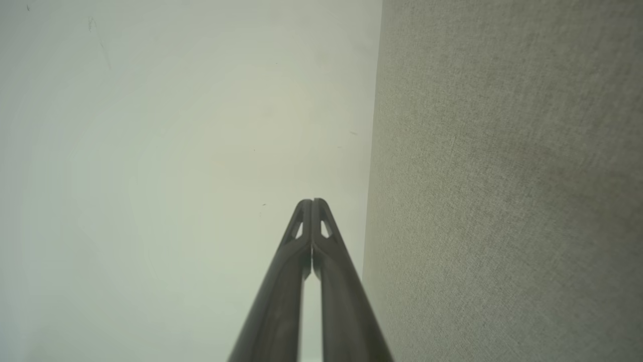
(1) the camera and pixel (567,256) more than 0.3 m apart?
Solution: no
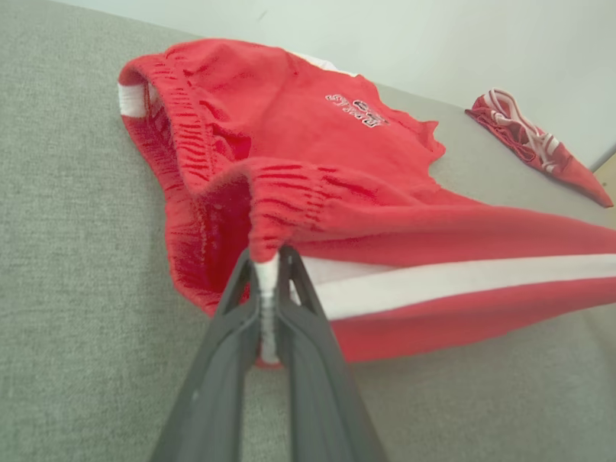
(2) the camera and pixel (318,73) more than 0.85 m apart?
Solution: no
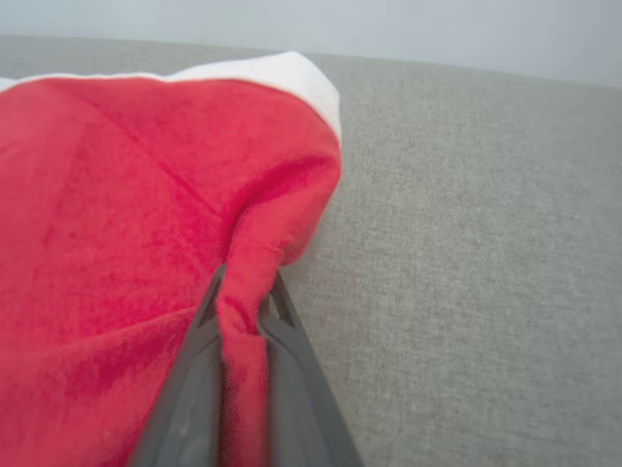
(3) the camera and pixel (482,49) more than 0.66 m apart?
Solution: no
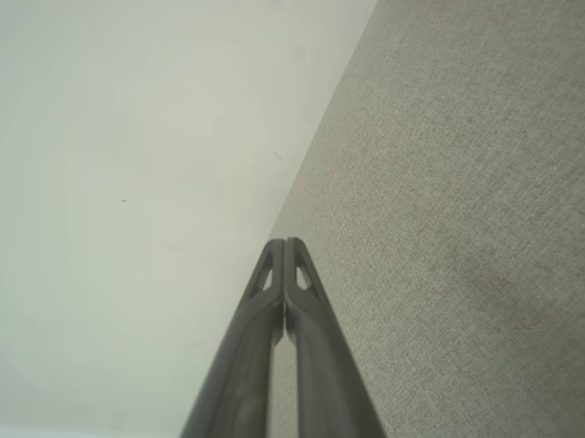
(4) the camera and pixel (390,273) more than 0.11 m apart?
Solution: yes
